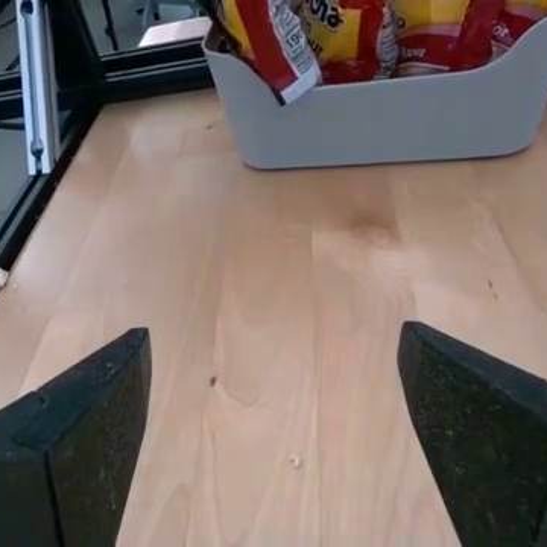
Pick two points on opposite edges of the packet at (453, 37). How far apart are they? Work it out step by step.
Actual size ≈ 4.7 cm
Opposite edges: (398, 37), (491, 37)
Size in the image = 491 - 398 = 93 px
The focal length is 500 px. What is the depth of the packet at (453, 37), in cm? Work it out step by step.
Depth = focal length × actual size / size in the image = 500 × 4.7 / 93 = 25.3 cm
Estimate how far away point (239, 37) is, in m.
0.25
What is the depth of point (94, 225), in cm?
31.6
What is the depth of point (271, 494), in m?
0.18
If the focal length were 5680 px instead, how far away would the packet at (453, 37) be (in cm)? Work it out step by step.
Depth = focal length × actual size / size in the image = 5680 × 4.7 / 93 = 287.1 cm
